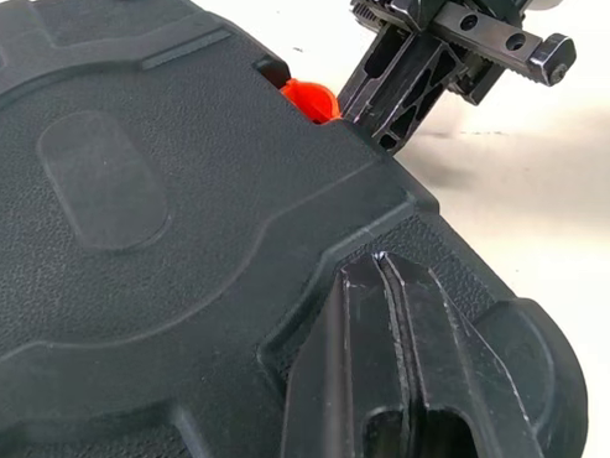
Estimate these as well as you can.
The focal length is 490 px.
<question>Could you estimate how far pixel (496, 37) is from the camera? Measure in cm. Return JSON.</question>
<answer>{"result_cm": 14.1}</answer>
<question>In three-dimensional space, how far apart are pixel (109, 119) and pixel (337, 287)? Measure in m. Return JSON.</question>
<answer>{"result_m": 0.088}</answer>
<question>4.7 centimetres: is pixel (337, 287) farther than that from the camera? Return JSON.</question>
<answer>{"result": true}</answer>
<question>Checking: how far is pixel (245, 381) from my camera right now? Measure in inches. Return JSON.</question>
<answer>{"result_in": 3.8}</answer>
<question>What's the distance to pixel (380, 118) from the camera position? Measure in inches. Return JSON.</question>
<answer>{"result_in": 6.8}</answer>
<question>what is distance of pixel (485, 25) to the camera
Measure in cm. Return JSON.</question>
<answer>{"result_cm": 14.5}</answer>
